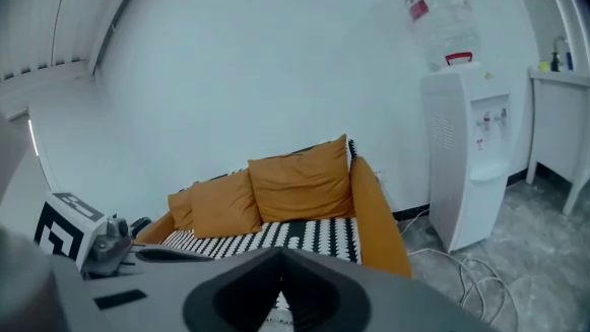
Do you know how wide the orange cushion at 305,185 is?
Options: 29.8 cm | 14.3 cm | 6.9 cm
29.8 cm

